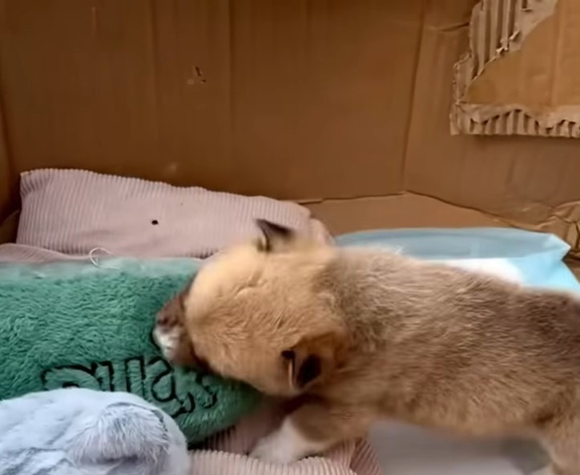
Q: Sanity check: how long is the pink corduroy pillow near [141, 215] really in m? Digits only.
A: 0.27
